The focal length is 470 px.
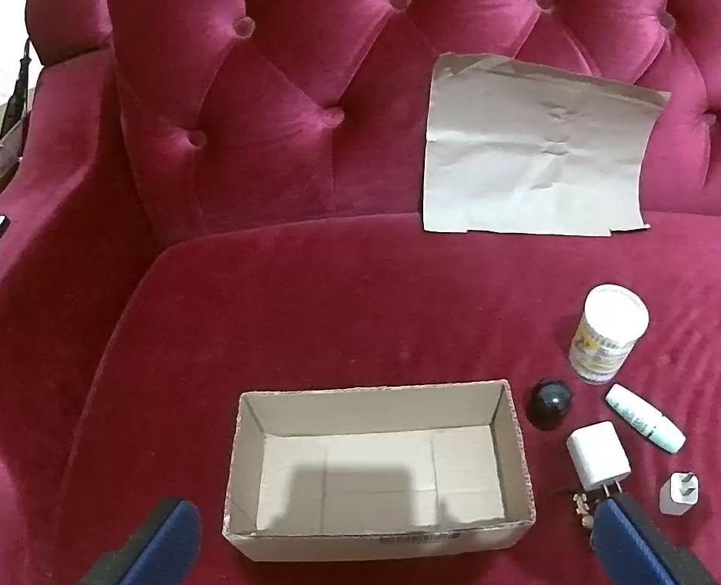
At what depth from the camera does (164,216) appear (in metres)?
0.642

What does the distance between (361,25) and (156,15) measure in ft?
0.858

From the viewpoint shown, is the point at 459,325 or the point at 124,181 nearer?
the point at 459,325

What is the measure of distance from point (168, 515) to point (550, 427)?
0.366 m

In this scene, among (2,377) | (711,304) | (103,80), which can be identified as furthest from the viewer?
(103,80)

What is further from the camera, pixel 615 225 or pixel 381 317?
pixel 615 225

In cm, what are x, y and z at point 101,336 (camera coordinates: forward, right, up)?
(50.9, -31.2, -4.3)

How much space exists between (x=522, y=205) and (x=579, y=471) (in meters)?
0.350

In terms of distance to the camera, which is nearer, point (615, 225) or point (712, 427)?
point (712, 427)

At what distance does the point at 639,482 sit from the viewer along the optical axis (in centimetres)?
33.5

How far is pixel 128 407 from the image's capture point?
1.452ft

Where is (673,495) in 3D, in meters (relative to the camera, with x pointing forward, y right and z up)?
(0.298, 0.256, -0.158)

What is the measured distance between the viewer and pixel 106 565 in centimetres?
7.3

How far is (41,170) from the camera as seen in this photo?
49.3cm

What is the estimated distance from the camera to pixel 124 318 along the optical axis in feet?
1.776

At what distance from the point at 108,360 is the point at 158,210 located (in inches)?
9.44

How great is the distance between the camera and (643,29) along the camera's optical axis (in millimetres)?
467

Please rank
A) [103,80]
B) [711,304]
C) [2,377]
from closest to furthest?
[2,377], [711,304], [103,80]

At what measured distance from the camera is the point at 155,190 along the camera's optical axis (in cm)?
61.8

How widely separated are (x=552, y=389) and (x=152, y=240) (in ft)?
1.846

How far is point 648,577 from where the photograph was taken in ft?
0.226

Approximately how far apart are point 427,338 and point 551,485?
189mm

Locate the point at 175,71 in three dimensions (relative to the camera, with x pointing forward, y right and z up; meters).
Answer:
(0.532, -0.238, 0.292)
